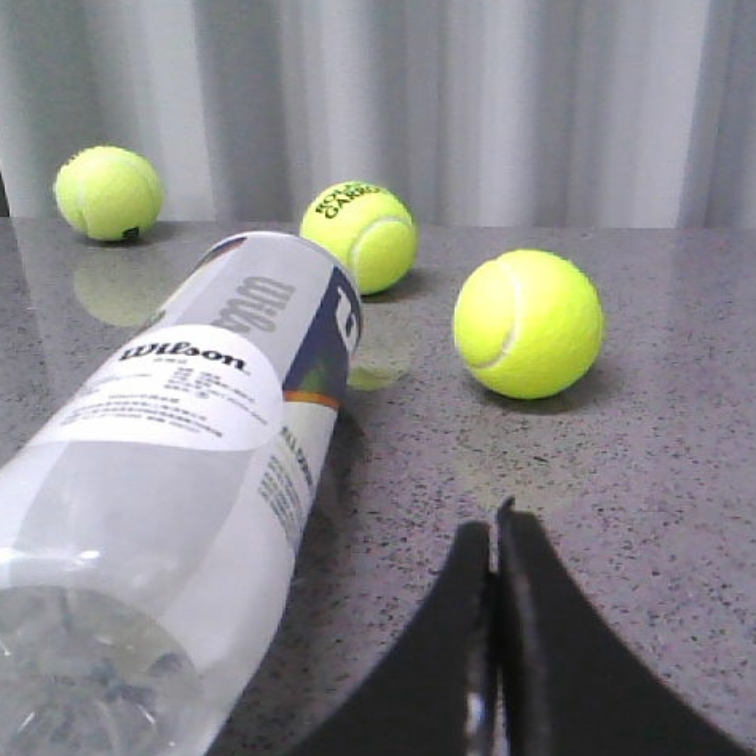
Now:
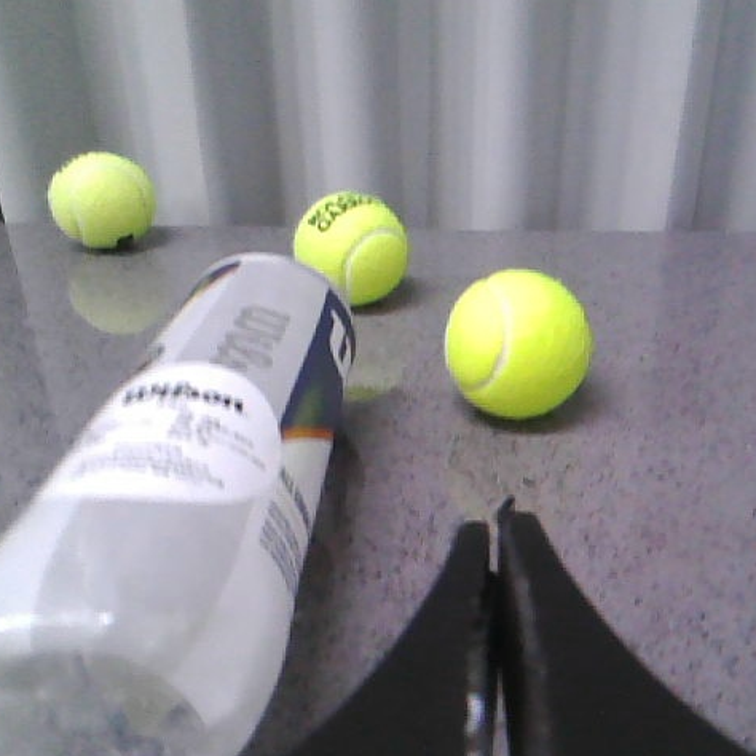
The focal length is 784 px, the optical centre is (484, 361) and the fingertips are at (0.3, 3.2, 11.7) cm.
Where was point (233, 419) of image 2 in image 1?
[234, 375]
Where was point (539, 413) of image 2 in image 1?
[550, 393]
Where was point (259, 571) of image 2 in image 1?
[257, 519]
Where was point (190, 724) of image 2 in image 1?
[180, 670]
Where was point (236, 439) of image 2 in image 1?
[237, 394]
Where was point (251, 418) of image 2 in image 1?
[252, 376]
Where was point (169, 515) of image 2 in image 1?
[164, 459]
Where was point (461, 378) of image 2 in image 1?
[470, 356]
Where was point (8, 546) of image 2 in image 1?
out of view
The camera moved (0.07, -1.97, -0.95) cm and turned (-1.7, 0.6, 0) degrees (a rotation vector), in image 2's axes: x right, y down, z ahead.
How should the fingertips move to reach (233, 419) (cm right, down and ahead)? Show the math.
Match in image 1: (234, 375)
Lens distortion: small
Corrected for the turn = (234, 375) rotated by (1.7, -0.6, 0) degrees = (225, 352)
Parallax in y = 352 - 419 = -67 px
Pixels from centre = 352 - 361 = -9 px
Depth = (focal length × move down - pixels from centre × move ahead) / parallax = (784 × (-1.97) - (-9) × (-0.95)) / (-67) = (-1544.48 - 8.55) / (-67) = -1553.03 / (-67) = 23.2 cm
Right of the camera = (x - centre x) × depth / focal length = (233 - 484) × 23.2 / 784 = -7.4 cm
Down from the camera = (y - centre y) × depth / focal length = (419 - 361) × 23.2 / 784 = 1.7 cm
From the fingertips = (right, down, depth) - fingertips = (-7.4, 1.7, 23.2) - (0.3, 3.2, 11.7) = (-7.7, -1.5, 11.5) cm
Is that point where the fingertips would close? no
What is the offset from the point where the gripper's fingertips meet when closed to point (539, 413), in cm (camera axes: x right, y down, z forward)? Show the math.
Match in image 1: (550, 393)
Lens distortion: small
Corrected for the turn = (550, 393) rotated by (1.7, -0.6, 0) degrees = (542, 370)
Parallax in y = 370 - 413 = -43 px
Pixels from centre = 370 - 361 = 9 px
Depth = (focal length × move down - pixels from centre × move ahead) / parallax = (784 × (-1.97) - 9 × (-0.95)) / (-43) = (-1544.48 - (-8.55)) / (-43) = -1535.93 / (-43) = 35.7 cm
Right of the camera = (x - centre x) × depth / focal length = (539 - 484) × 35.7 / 784 = 2.5 cm
Down from the camera = (y - centre y) × depth / focal length = (413 - 361) × 35.7 / 784 = 2.4 cm
From the fingertips = (right, down, depth) - fingertips = (2.5, 2.4, 35.7) - (0.3, 3.2, 11.7) = (2.2, -0.8, 24.0) cm
Is that point where the fingertips would close? no
